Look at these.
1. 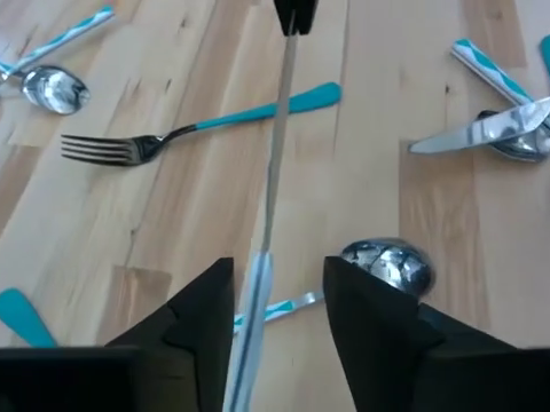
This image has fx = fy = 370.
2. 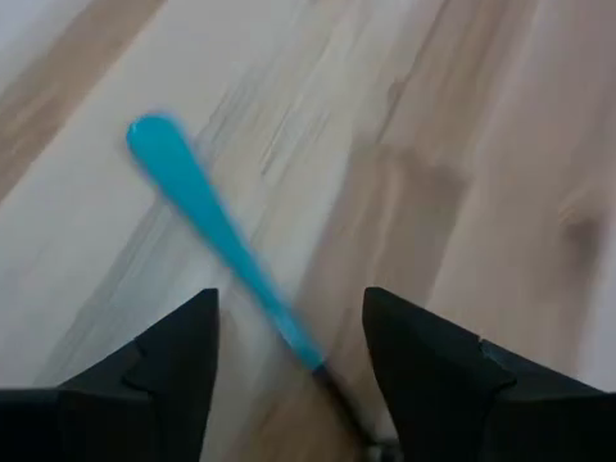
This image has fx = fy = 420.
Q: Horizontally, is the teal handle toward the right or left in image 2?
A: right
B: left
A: B
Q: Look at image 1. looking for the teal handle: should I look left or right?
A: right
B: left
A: B
